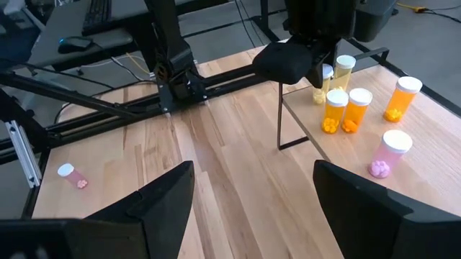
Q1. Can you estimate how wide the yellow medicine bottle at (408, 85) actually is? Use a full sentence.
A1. In reality, the yellow medicine bottle at (408, 85) is 2.6 cm wide.

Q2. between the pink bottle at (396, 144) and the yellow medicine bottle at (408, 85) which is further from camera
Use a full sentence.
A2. Checking the pink bottle at (396, 144) against the yellow medicine bottle at (408, 85), the farther from the camera turns out to be the yellow medicine bottle.

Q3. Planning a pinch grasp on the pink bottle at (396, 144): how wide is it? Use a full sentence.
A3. The true width of the pink bottle at (396, 144) is 2.5 cm.

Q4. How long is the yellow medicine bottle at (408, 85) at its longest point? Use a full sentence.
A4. The object referred to as the yellow medicine bottle at (408, 85) is roughly 6.4 cm long.

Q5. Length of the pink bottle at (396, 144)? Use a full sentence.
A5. The span of the pink bottle at (396, 144) along its longest direction is 6.2 cm.

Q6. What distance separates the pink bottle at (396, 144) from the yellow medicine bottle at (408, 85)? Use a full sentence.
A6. The real-world distance between the pink bottle at (396, 144) and the yellow medicine bottle at (408, 85) is approximately 10.3 cm.

